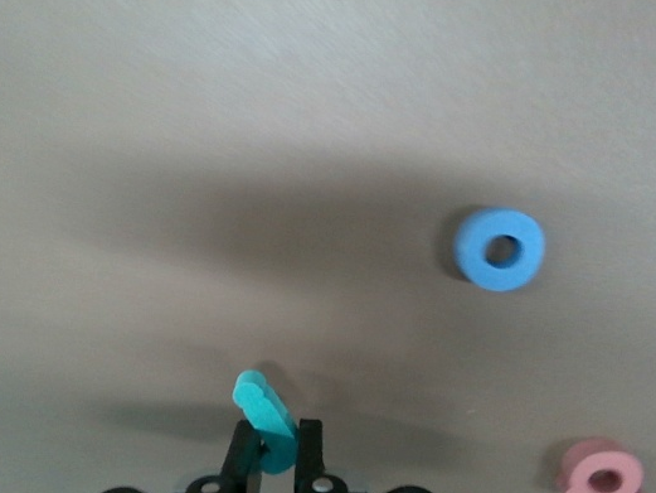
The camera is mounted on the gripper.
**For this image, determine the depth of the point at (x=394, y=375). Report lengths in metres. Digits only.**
0.165

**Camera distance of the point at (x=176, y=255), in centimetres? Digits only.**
15.4

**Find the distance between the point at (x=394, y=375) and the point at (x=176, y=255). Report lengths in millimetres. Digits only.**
83

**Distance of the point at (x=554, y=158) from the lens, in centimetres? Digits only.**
14.8

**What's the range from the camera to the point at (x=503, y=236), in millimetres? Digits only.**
152

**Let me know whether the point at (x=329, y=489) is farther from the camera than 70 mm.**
yes

